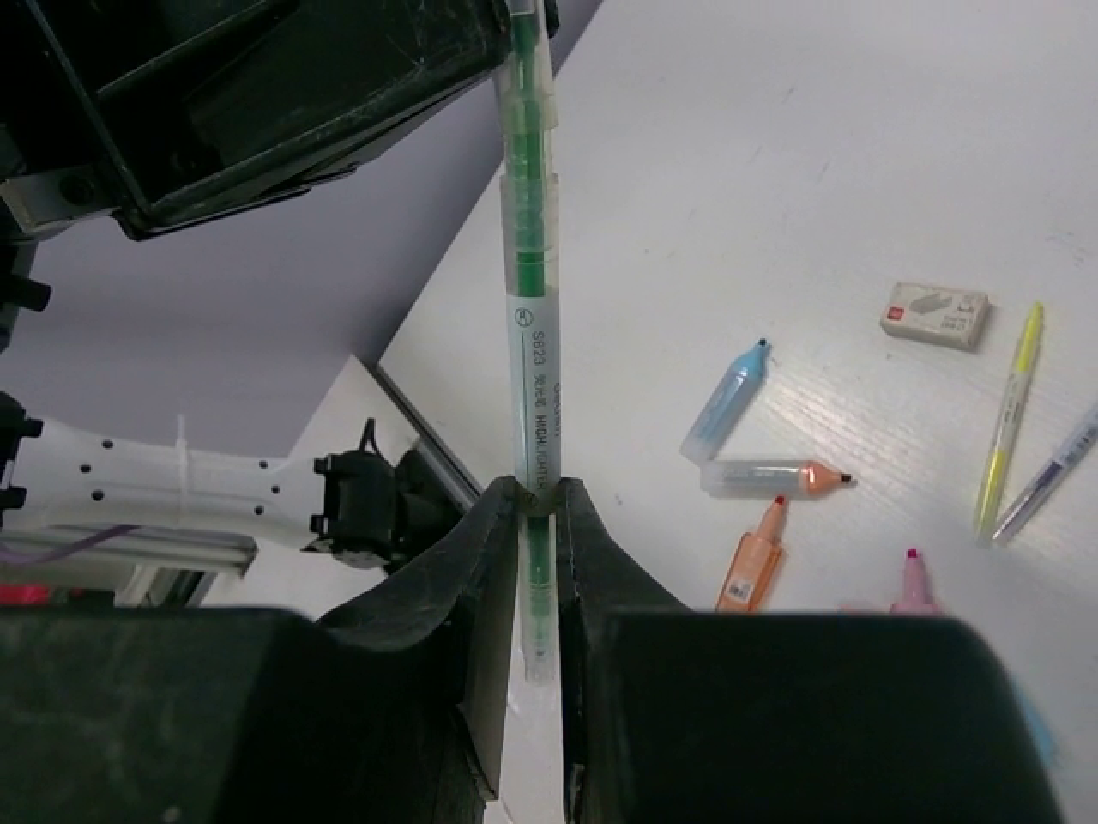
[INFO] range the white staple box at (935, 313) to the yellow pen at (1007, 421) (millimetres): 77
[INFO] more remote of the yellow pen at (1007, 421) and the light blue tube: light blue tube
[INFO] the white staple box aperture needed (millimetres): 36
[INFO] nearer of the white staple box and the barrel: barrel
[INFO] direct distance the grey pen at (1054, 469)–the barrel at (529, 309) (millimetres): 367
[INFO] estimated depth of the grey pen at (1054, 469) (millimetres): 362
